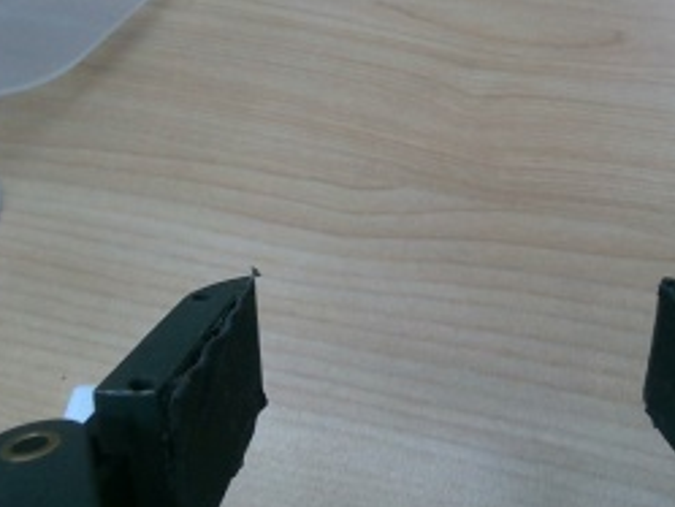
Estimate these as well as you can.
Estimate the camera's range to the surface at (93, 123). Measure in inches. Return JSON.
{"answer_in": 9}

Answer this for the image: the surface at (429, 39) closer to the camera than the surface at (321, 177)? Return JSON.
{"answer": false}

Tell me the distance from the viewpoint to the surface at (624, 185). Measure in inches. Return JSON.
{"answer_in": 7}

Say the depth of the surface at (445, 123). Measure in inches. Return JSON.
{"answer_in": 8}

How far into the scene is the surface at (104, 164), counting from the camera (inches)? Return JSON.
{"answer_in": 8}

What's the depth of the surface at (177, 63) in this frame (inches)? Return JSON.
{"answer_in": 9}

